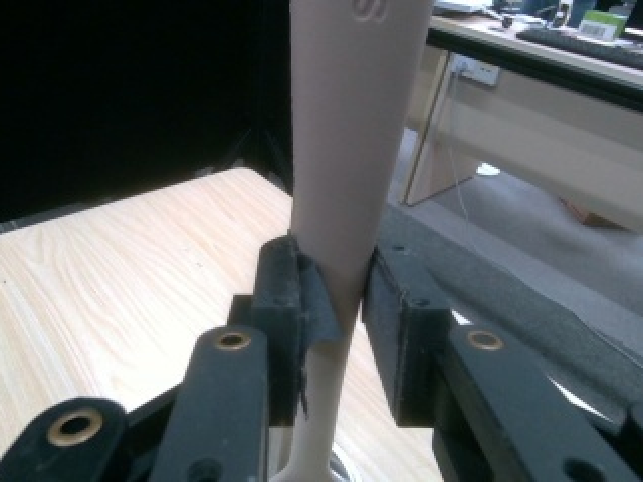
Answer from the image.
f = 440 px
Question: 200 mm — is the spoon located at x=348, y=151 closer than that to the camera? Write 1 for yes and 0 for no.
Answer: 1

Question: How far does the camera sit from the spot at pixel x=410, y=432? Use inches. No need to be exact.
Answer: 16 in or so.

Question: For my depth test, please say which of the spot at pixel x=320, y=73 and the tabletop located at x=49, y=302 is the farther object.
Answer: The tabletop located at x=49, y=302, by depth.

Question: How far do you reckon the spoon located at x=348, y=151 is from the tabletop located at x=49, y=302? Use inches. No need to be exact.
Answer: They're about 19 in apart.

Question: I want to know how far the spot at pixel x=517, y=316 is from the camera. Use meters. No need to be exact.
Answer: Around 1.67 m.

